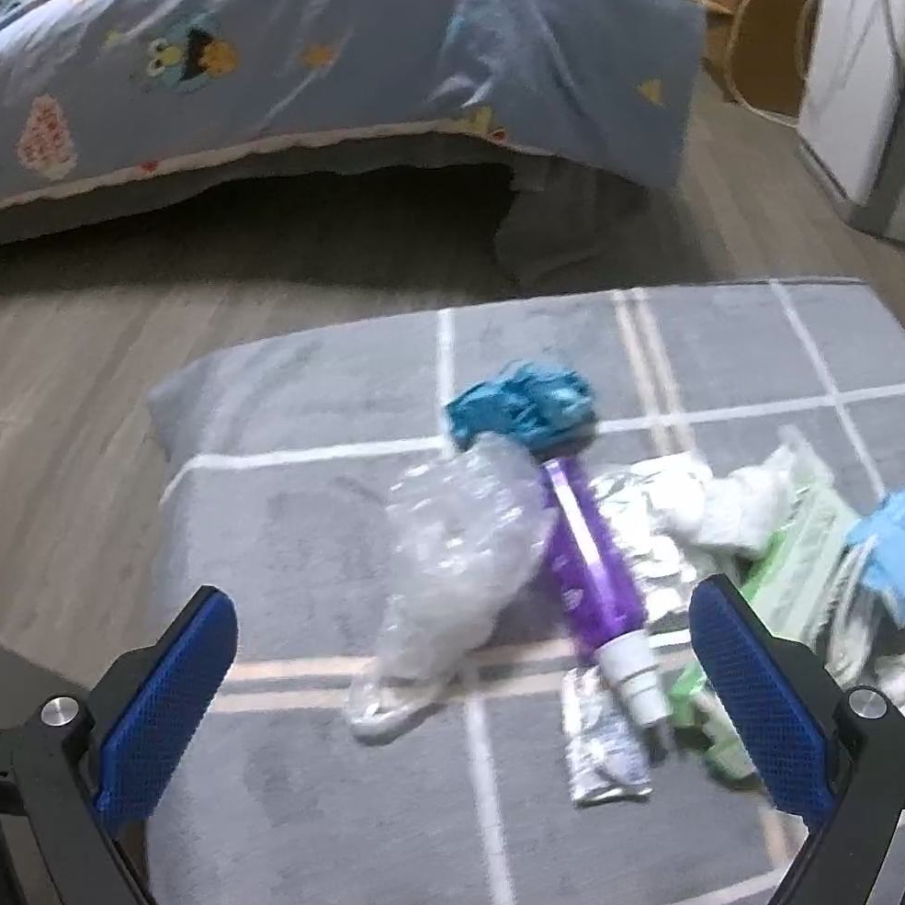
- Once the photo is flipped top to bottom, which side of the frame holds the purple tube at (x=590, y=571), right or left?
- Right
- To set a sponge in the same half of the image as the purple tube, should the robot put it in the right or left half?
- Right
